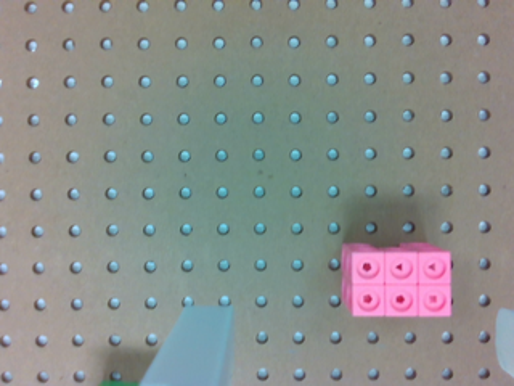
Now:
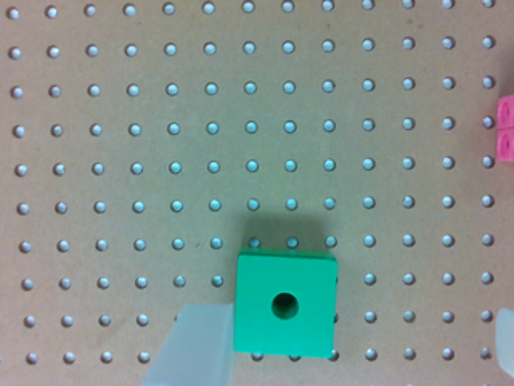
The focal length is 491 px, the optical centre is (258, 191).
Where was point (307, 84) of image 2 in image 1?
[166, 227]
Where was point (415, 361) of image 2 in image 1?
out of view
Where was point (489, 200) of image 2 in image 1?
[337, 336]
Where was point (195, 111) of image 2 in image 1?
[59, 252]
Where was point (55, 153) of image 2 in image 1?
out of view
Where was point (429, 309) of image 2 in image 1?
out of view
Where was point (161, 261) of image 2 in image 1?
out of view
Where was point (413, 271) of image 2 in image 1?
out of view
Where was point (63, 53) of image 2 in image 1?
out of view
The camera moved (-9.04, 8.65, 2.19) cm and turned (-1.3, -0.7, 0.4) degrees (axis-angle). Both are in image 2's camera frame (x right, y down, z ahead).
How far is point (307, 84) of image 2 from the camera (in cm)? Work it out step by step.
Match in image 1: (166, 227)
Lens distortion: small
Without the rotation = (166, 227) rotated by (1.3, 0.7, -0.4) degrees = (173, 216)
Shift in x = 173 - 307 = -134 px
Pixels from centre = 173 - 258 = -85 px
Depth = (focal length × move right - pixels from centre × move ahead) / shift = (491 × (-9.04) - (-85) × 2.19) / (-134) = (-4438.64 - (-186.15)) / (-134) = -4252.49 / (-134) = 31.7 cm
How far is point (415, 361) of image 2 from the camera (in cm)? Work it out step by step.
Match in image 1: out of view, so can't triangulate
Depth ≈ 32.9 cm
